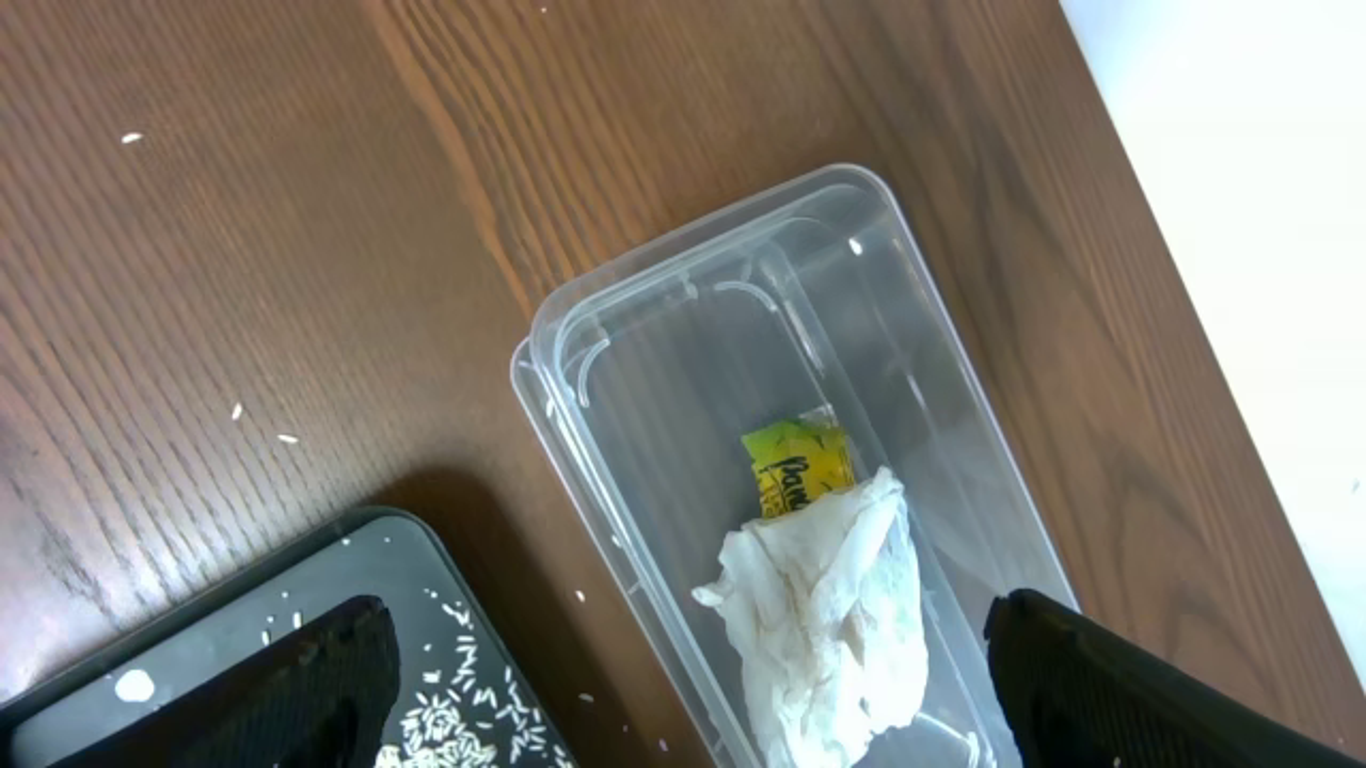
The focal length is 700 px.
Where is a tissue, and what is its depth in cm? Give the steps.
Position in the image: (814, 598)
Opposite edges: (743, 667), (919, 596)
Size in the image = √((919 - 743)² + (667 - 596)²) = 190 px
Physical size ≈ 8.7 cm
Distance from the camera = focal length × physical size / size in the image = 700 × 8.7 / 190 = 32.1 cm
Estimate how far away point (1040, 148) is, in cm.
39.0
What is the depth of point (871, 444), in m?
0.342
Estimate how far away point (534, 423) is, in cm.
30.3
